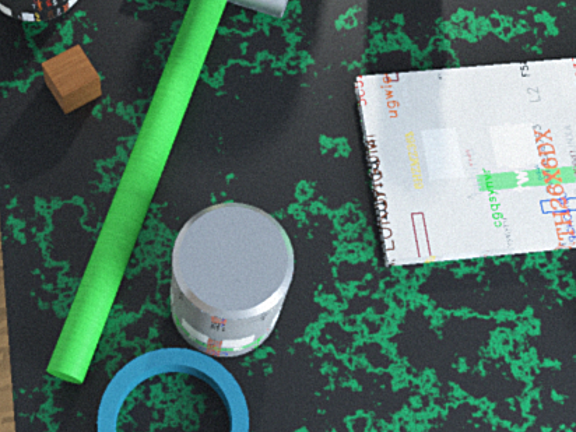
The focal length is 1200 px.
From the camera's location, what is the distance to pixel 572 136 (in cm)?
88.5

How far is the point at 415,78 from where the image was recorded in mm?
888

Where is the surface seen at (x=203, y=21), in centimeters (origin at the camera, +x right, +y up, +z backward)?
(-6.2, 14.2, -87.1)

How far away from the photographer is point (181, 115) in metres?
0.853

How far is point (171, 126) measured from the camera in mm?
844

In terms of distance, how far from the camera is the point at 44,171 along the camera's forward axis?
2.779 feet

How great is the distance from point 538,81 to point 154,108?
0.287 metres

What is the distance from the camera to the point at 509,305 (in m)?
0.849

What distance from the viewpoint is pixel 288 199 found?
33.80 inches

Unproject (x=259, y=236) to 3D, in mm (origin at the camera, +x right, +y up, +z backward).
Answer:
(-18, -13, -731)

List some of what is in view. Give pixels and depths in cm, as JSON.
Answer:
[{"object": "block", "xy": [72, 78], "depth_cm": 84.0}, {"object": "hammer", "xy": [157, 133], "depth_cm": 83.8}]

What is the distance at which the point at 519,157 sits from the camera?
875mm
